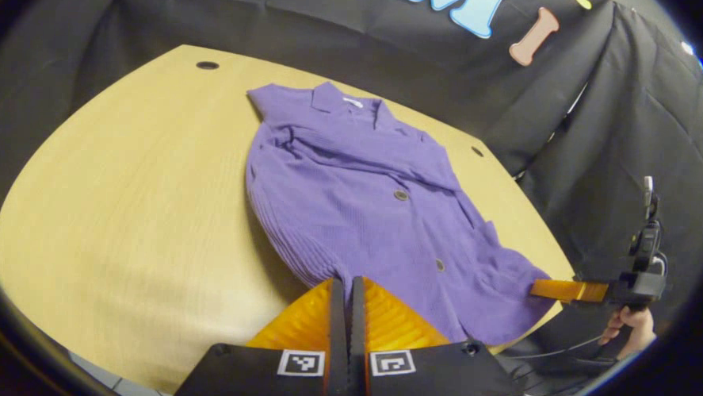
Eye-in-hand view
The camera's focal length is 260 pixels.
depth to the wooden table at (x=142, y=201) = 21.7 cm
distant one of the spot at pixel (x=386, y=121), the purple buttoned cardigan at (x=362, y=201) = the spot at pixel (x=386, y=121)
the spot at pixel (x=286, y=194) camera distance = 30.6 cm
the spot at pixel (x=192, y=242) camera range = 22.1 cm
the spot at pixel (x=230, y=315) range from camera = 18.9 cm
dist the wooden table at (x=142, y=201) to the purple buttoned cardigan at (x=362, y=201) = 28.4 cm
